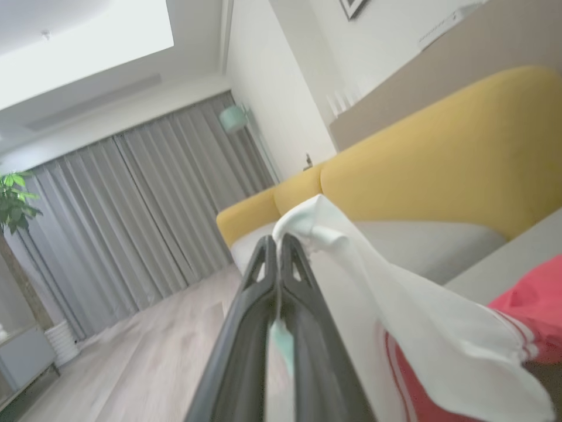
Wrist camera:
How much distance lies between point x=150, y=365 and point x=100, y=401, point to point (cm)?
Around 29.8 cm

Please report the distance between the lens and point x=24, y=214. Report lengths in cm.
Around 250.8 cm

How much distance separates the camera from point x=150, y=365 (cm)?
Around 167.2 cm

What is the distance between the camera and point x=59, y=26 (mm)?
Around 2157 mm

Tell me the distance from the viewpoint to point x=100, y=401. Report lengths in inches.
Around 57.8 in

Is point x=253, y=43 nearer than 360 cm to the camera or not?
Yep

